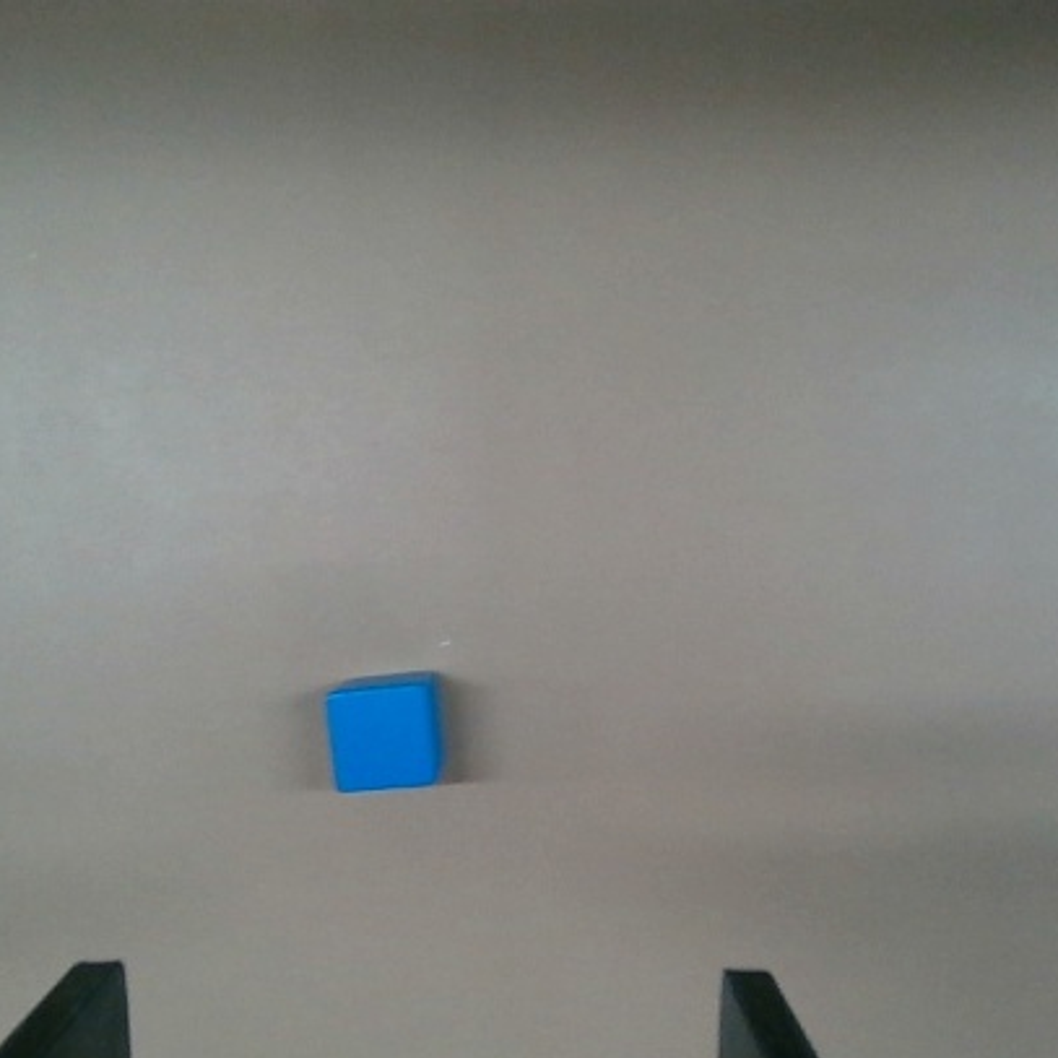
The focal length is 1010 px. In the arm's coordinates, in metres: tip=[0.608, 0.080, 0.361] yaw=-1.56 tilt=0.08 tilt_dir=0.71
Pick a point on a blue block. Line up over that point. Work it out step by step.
Blue block: at (380, 716)
Where the gripper would land: (511, 704)
Offset right in the picture: about -0.060 m
Offset up in the picture: about 0.002 m
Picture right, in the arm's axes = (cos(yaw), sin(yaw)) = (cos(-1.56), sin(-1.56)) = (0.011, -1.000)
Picture up, in the arm's axes = (-sin(yaw), cos(yaw)) = (1.000, 0.011)
Move = offset right * picture right + offset up * picture up = -0.060 * (0.011, -1.000) + 0.002 * (1.000, 0.011) = (0.001, 0.060) m
New position = tip + move = (0.608, 0.080) + (0.001, 0.060) = (0.609, 0.140) m
Distance to move = sqrt(0.001^2 + 0.060^2) = 0.060 m
Lined up already (within 0.02 m)? 0.060 >= 0.02, so no
